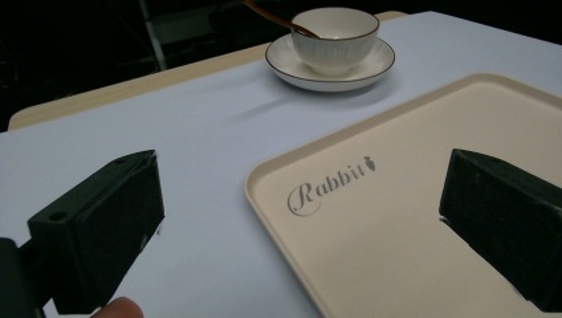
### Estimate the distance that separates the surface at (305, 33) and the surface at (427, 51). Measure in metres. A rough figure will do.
Roughly 0.24 m.

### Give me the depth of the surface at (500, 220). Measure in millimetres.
It's 74 mm away.

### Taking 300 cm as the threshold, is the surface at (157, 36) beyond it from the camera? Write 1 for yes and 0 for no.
0

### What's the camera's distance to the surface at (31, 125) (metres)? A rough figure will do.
The surface at (31, 125) sits about 0.39 m away.

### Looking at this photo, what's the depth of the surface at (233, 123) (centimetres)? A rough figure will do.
I'd estimate 34 cm.

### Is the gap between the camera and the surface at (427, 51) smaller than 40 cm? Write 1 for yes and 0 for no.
0

